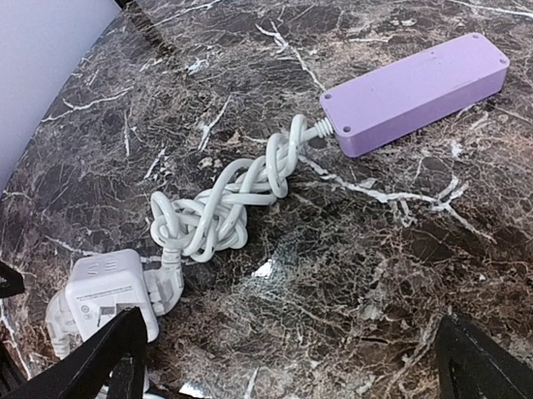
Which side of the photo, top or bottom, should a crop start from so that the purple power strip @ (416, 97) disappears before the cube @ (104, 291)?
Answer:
top
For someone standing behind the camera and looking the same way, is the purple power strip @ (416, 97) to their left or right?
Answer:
right
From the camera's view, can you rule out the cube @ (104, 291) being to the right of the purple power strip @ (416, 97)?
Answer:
yes
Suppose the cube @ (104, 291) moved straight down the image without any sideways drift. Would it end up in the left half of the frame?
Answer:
yes
